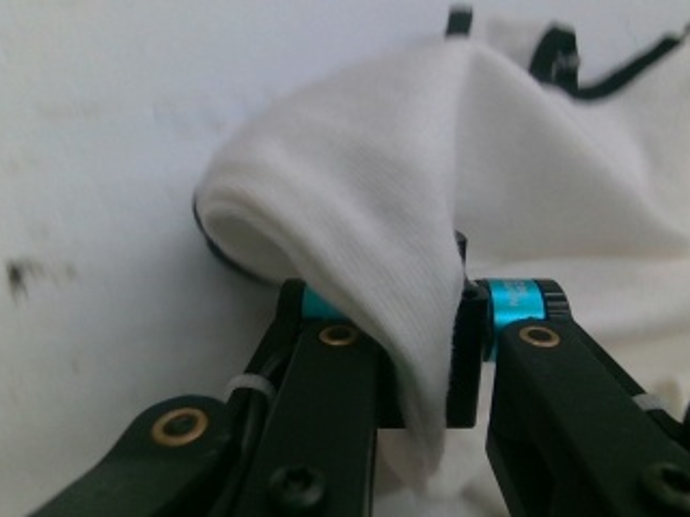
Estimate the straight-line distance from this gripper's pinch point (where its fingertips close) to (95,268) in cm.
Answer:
7.4

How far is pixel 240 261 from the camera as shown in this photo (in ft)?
0.353

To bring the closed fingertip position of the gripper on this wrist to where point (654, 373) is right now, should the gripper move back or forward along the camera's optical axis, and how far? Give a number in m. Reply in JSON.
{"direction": "forward", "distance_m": 0.021}

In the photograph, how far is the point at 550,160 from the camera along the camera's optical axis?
151mm

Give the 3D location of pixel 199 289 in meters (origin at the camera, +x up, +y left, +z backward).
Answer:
(-0.008, 0.035, -0.116)

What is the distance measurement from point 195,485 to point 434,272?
0.050 metres

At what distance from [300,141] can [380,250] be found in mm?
28

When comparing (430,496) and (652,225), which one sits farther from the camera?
(652,225)

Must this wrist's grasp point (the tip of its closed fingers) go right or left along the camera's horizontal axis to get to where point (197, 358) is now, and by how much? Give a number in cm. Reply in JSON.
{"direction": "left", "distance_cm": 4.9}

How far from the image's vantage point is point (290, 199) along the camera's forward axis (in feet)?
0.282

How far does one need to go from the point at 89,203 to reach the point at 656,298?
168 mm

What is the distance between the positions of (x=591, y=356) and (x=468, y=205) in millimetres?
76

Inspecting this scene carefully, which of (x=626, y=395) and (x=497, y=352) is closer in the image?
(x=626, y=395)

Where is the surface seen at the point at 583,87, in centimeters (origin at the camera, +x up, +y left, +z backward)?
(7.9, -11.0, -20.9)

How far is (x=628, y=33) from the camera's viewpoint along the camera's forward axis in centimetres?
25.2

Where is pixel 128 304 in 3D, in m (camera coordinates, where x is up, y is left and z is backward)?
(-0.011, 0.049, -0.110)

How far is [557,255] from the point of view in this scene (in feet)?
0.481

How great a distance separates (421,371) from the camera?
0.080 m

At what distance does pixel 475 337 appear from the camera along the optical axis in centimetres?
8.6

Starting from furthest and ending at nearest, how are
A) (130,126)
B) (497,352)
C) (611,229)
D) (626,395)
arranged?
(611,229) > (130,126) > (497,352) > (626,395)

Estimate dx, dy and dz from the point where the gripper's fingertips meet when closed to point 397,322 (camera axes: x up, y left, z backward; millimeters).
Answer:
(-9, 7, 33)

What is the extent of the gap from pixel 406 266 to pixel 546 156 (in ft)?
0.312

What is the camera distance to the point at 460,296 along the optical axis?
3.36 inches

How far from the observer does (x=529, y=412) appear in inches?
2.58

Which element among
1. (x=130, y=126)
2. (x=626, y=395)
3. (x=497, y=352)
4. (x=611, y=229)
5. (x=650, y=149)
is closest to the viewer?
(x=626, y=395)

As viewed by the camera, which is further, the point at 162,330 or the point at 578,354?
the point at 162,330
